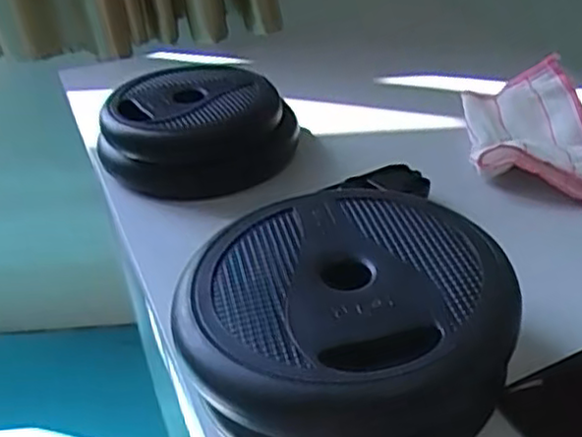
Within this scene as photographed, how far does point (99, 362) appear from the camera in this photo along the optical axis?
163.8cm

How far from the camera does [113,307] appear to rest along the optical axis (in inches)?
75.90

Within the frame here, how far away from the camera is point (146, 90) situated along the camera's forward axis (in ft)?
2.382

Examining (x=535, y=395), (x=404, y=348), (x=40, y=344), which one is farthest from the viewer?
(x=40, y=344)

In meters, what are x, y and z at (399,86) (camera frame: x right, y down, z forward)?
(0.137, -0.166, 0.883)

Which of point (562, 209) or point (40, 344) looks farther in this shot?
point (40, 344)

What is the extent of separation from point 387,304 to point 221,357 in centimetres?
9.8

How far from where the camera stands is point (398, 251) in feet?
1.456

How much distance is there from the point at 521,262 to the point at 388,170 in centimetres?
15.6

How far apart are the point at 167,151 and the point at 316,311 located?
0.287 meters

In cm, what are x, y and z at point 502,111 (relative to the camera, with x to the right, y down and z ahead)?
(23.5, -11.9, 76.8)

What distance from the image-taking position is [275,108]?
70.1cm

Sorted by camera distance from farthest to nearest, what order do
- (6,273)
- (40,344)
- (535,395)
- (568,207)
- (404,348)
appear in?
(6,273), (40,344), (568,207), (535,395), (404,348)

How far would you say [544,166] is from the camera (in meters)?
0.617

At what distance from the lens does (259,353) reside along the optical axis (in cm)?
38.1

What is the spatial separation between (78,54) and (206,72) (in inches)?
17.37

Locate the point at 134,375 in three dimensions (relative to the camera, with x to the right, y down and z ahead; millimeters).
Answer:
(-335, 339, 1563)

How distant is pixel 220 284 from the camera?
0.431 m

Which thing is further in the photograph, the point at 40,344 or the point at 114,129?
the point at 40,344

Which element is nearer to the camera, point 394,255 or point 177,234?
point 394,255

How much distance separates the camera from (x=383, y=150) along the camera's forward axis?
781 millimetres

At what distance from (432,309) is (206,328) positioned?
0.416 ft

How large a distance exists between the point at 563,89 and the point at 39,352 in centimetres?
133.4
